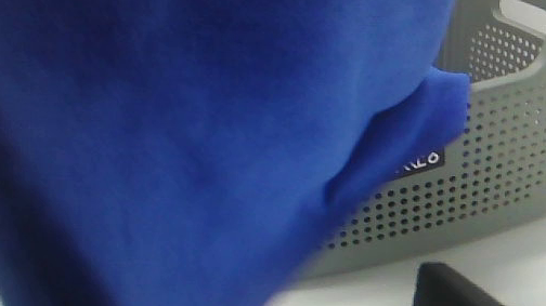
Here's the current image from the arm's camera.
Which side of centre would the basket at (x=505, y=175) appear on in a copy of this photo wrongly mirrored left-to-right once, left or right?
left

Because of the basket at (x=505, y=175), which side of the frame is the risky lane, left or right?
right

